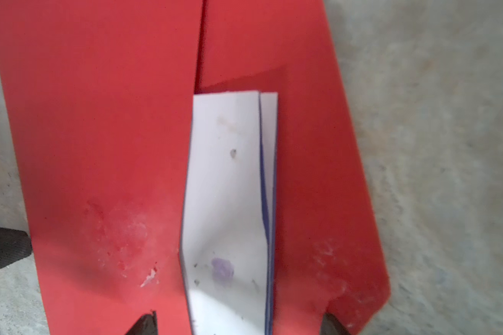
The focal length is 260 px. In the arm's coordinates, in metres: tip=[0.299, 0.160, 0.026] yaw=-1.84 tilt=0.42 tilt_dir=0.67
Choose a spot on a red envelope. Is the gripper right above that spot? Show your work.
Red envelope: pixel (93, 2)
Going straight down, the gripper lands at: (236, 314)
Gap right in the picture ≈ -0.055 m
Gap up in the picture ≈ 0.109 m
Picture right, in the arm's axes = (cos(yaw), sin(yaw)) = (cos(-1.84), sin(-1.84)) = (-0.266, -0.964)
Picture up, in the arm's axes = (-sin(yaw), cos(yaw)) = (0.964, -0.266)
Move = gap right × picture right + gap up × picture up = -0.055 × (-0.266, -0.964) + 0.109 × (0.964, -0.266) = (0.120, 0.024) m
Target = tip + move = (0.299, 0.160) + (0.120, 0.024) = (0.419, 0.184) m
Distance to move = √(0.120² + 0.024²) = 0.122 m
Lined up (within 0.02 m)? 0.122 ≥ 0.02, so no
